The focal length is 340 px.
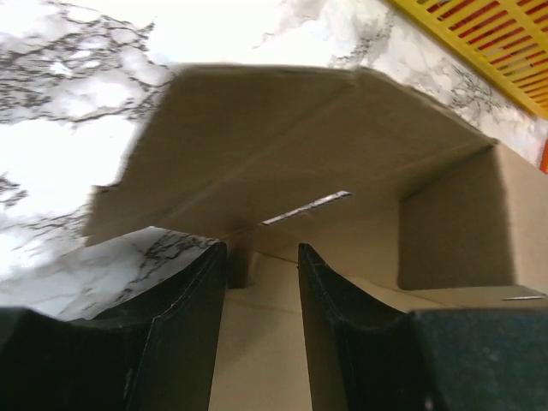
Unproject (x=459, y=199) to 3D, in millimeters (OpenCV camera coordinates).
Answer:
(40, -2, 73)

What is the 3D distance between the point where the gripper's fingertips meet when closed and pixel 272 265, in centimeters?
3.7

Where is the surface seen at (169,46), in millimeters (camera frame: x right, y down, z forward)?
(-56, -86, 175)

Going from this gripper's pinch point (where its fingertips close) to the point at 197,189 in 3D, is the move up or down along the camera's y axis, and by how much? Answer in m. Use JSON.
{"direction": "up", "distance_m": 0.025}

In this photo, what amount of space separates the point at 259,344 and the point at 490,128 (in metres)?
0.343

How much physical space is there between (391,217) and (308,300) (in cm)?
3.9

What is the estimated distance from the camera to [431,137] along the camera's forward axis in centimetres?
6.5

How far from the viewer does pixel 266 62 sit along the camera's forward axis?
0.684 ft

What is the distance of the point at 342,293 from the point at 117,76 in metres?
0.144

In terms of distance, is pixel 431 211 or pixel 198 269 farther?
pixel 198 269

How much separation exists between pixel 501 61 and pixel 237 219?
1.157 feet

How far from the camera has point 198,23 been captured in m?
0.187

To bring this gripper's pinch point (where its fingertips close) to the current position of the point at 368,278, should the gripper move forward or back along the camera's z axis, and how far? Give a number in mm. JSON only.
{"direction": "forward", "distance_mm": 69}

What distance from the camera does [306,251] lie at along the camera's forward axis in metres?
0.131

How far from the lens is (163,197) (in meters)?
0.101

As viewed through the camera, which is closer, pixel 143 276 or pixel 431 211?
pixel 431 211

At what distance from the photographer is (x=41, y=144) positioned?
0.137 metres

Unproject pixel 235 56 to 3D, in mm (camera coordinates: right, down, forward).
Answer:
(-24, -91, 197)

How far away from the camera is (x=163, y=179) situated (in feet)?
0.283

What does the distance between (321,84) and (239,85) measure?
0.013 m

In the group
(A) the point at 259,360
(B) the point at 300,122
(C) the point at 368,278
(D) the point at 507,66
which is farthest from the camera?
(D) the point at 507,66

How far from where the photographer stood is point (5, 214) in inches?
4.99

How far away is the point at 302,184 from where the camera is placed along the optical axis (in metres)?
0.093

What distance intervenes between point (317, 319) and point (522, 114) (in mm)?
471

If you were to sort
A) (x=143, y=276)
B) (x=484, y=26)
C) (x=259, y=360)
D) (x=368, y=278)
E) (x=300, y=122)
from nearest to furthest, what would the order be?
(x=300, y=122) < (x=143, y=276) < (x=259, y=360) < (x=368, y=278) < (x=484, y=26)

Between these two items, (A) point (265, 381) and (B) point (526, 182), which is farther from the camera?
(A) point (265, 381)

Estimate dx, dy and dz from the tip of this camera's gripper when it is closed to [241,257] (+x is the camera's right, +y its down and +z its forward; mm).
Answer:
(-11, 6, 23)
